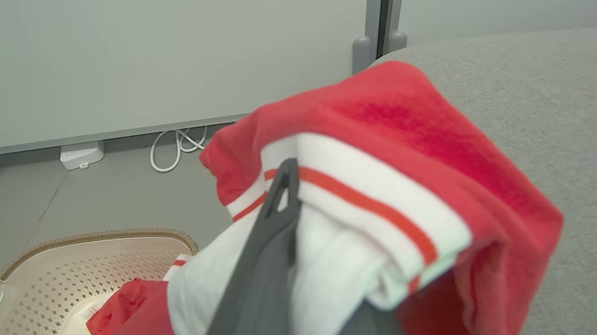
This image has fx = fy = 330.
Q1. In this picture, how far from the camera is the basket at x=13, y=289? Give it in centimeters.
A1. ~47.1 cm

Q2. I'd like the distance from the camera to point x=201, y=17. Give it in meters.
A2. ~0.620 m

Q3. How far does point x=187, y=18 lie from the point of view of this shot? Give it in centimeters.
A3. ~61.9 cm

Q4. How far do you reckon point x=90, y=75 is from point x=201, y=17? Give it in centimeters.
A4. ~27.1 cm

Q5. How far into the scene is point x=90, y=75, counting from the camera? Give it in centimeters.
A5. ~68.0 cm

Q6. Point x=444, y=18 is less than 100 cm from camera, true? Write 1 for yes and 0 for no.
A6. 1

